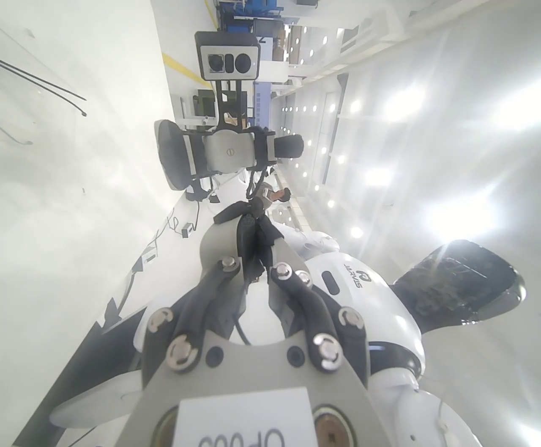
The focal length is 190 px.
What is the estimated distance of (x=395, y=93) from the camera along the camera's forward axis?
408.4cm

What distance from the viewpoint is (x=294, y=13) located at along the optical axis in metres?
4.353

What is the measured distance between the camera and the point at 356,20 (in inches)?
173.32

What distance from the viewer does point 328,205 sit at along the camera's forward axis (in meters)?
6.067

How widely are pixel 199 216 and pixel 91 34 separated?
2.986 m

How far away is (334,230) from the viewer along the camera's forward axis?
5.739 metres

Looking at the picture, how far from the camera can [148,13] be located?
0.534m

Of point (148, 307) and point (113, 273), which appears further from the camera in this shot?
point (148, 307)

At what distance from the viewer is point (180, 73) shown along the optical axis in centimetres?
261.0

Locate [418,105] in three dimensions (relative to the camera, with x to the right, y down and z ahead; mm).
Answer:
(3087, -2272, 3671)

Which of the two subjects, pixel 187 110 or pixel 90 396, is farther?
pixel 187 110

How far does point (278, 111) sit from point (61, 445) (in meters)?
7.552

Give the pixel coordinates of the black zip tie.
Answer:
[84,113]

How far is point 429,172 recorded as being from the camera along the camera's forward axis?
3.467 m

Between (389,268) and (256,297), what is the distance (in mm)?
4777

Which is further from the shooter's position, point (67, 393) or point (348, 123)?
point (348, 123)

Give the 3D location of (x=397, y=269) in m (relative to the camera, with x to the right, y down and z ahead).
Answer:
(2.925, 0.993, 4.001)

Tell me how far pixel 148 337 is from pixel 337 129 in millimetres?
6898
